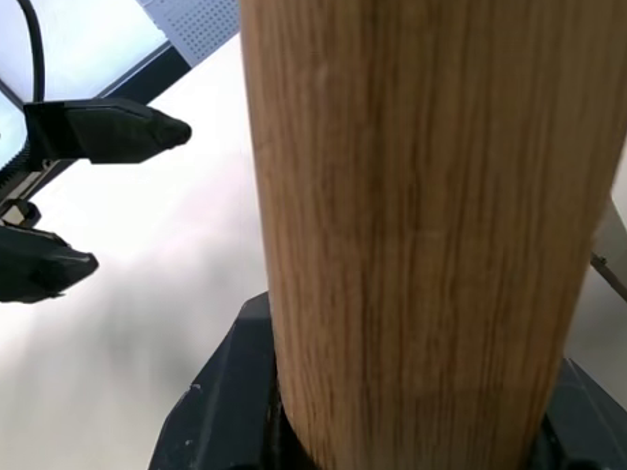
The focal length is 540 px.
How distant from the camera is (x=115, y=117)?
219 mm

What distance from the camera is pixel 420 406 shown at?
0.055 metres

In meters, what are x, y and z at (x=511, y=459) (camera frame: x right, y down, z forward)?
(0.023, 0.026, 0.060)

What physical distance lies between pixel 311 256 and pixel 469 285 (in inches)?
0.60

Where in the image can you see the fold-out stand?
(615, 263)

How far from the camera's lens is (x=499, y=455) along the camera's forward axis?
0.059 meters

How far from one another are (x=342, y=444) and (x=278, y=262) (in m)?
0.021

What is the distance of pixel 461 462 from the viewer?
5.9 cm

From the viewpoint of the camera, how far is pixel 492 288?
5.1cm

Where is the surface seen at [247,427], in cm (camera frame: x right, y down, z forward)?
(-0.7, 2.1, 5.9)

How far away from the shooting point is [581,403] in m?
0.065

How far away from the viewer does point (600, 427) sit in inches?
2.42

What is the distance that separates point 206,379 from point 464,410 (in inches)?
1.30

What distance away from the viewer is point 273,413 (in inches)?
2.42
